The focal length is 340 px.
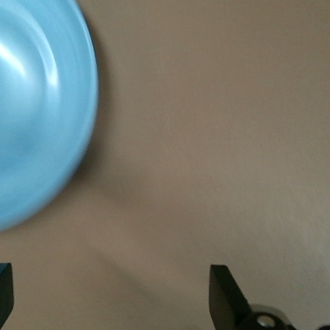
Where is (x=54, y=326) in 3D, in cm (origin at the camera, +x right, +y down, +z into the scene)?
(-8.3, 12.1, 24.6)

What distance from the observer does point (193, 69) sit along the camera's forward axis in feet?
0.773

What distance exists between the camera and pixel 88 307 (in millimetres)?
247

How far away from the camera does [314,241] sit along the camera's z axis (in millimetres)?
253

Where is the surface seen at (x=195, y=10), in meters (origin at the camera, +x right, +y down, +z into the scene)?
(0.021, -0.107, 0.232)

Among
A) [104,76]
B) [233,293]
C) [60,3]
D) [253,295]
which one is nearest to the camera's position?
[233,293]

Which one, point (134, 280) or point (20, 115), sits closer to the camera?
point (20, 115)

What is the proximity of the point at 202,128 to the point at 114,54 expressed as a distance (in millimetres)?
80

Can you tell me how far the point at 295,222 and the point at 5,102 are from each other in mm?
222

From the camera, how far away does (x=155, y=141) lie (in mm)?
238

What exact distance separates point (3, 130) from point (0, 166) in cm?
2.6

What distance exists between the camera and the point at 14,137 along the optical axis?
224 mm

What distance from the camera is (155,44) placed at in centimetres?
23.2

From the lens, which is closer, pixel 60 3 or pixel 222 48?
pixel 60 3

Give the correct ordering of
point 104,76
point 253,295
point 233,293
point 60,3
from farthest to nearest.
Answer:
1. point 253,295
2. point 104,76
3. point 60,3
4. point 233,293

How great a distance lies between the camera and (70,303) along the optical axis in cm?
24.6

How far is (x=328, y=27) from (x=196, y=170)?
13.4 centimetres

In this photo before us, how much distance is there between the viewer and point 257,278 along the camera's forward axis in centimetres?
25.3

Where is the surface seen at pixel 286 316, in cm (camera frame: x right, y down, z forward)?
(8.9, 11.1, 25.7)

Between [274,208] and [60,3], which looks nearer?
[60,3]

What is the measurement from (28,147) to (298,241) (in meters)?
0.202

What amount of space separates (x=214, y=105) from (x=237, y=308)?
0.151 m

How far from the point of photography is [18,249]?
0.239 m
